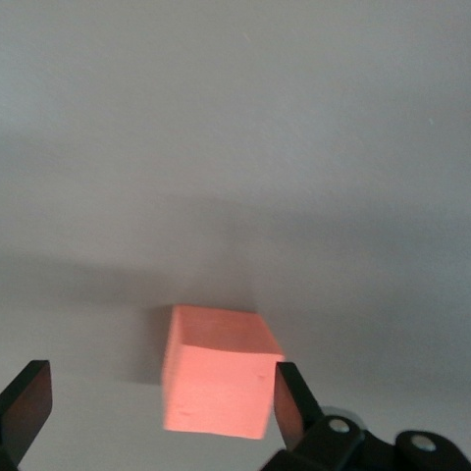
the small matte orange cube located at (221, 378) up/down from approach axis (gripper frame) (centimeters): 2.3 down
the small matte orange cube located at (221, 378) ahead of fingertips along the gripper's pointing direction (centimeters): 5.5
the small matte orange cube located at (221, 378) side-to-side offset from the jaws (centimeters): 3.0 to the right
